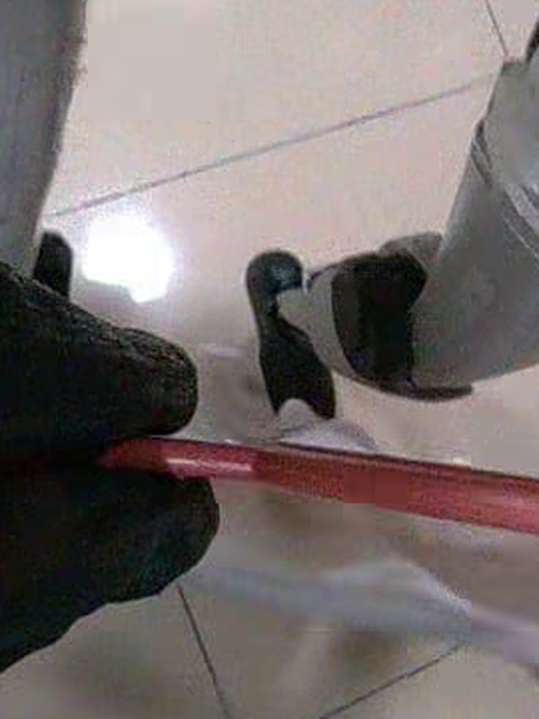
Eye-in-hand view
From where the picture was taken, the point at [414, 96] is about 91 cm away.
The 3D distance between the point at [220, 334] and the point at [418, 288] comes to 36 cm.
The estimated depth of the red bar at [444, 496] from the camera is 8 cm.
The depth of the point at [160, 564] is 8 cm.
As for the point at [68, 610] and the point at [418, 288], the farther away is the point at [418, 288].
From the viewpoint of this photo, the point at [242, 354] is 81 cm away.
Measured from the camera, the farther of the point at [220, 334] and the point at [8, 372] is the point at [220, 334].
